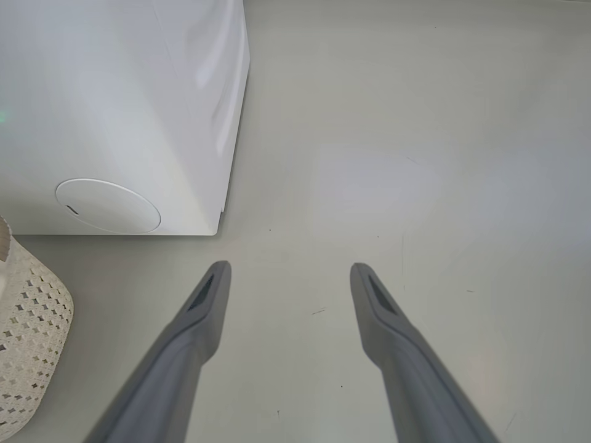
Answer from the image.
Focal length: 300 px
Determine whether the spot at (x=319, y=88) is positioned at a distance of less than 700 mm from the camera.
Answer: Yes
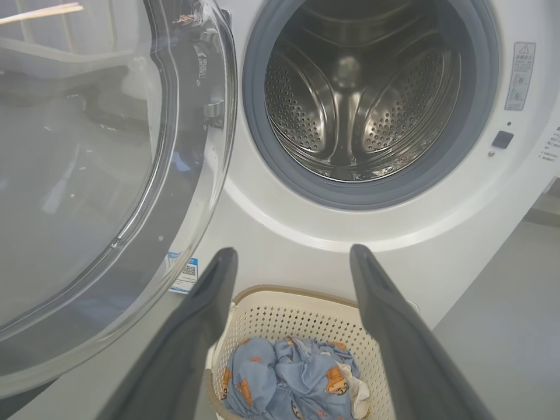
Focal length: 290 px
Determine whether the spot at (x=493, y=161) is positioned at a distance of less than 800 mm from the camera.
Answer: Yes
